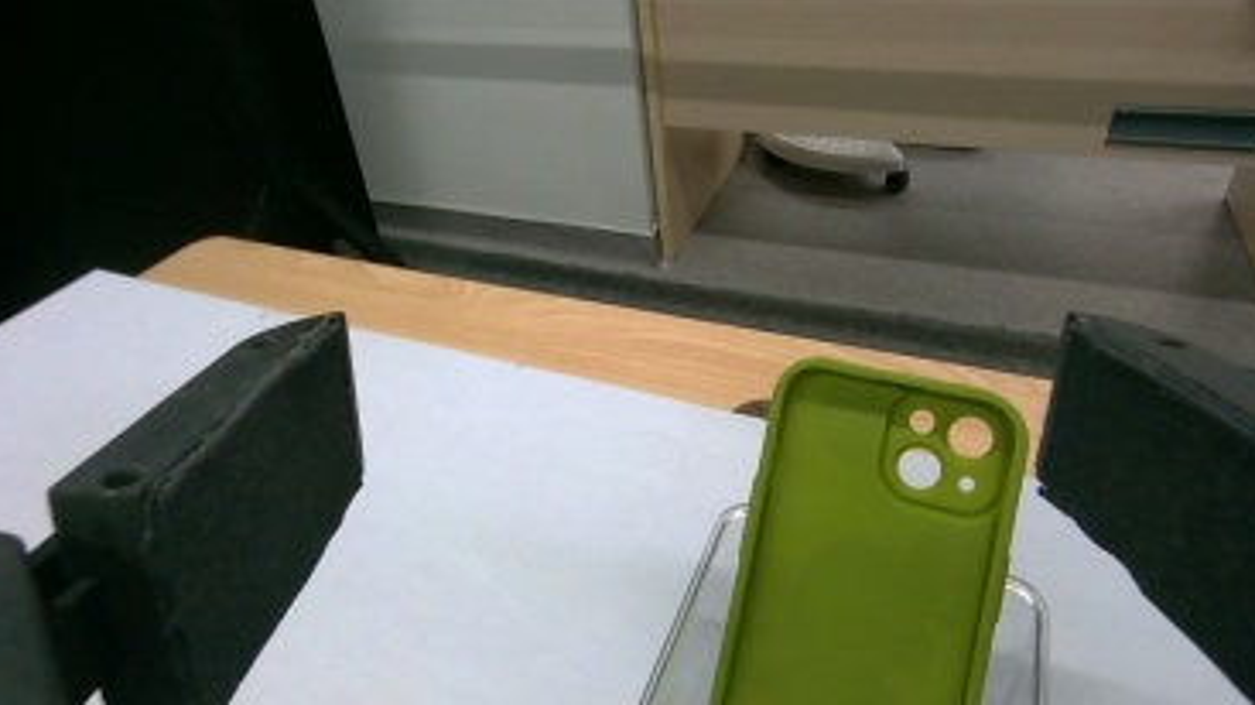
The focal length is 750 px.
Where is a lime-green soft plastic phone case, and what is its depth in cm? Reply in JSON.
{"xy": [890, 467], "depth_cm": 23.3}
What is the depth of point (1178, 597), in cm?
7.5
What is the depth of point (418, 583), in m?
0.32
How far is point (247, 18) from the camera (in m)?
1.39
